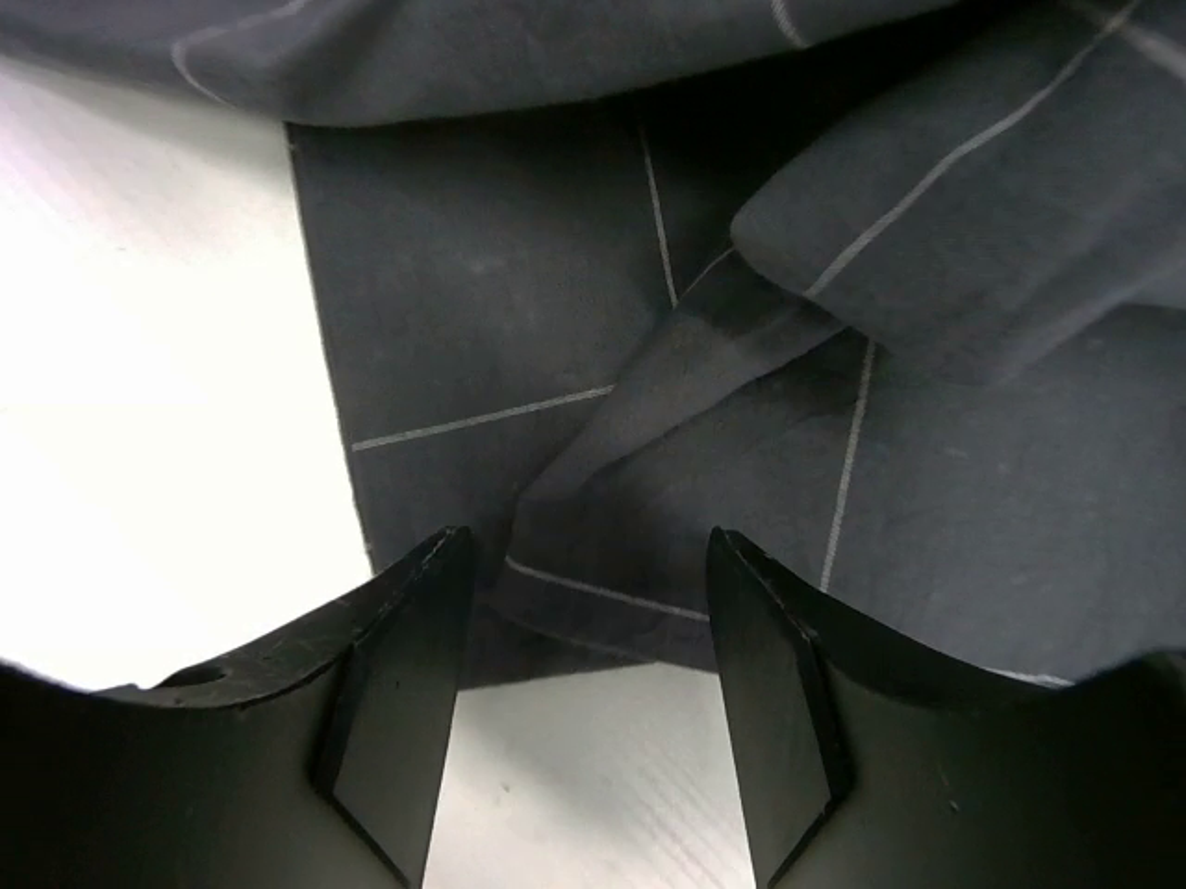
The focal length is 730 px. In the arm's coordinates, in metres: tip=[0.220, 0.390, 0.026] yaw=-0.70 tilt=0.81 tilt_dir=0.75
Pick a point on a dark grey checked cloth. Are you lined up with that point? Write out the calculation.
Dark grey checked cloth: at (834, 295)
Spot straight below the gripper: (581, 534)
Gap right in the picture: about 0.032 m
Gap up in the picture: about 0.044 m
Picture right, in the arm's axes = (cos(yaw), sin(yaw)) = (cos(-0.70), sin(-0.70)) = (0.765, -0.644)
Picture up, in the arm's axes = (-sin(yaw), cos(yaw)) = (0.644, 0.765)
Move = gap right * picture right + gap up * picture up = 0.032 * (0.765, -0.644) + 0.044 * (0.644, 0.765) = (0.053, 0.013) m
New position = tip + move = (0.220, 0.390) + (0.053, 0.013) = (0.273, 0.403) m
Distance to move = sqrt(0.053^2 + 0.013^2) = 0.055 m
Lined up (within 0.02 m)? 0.055 >= 0.02, so no
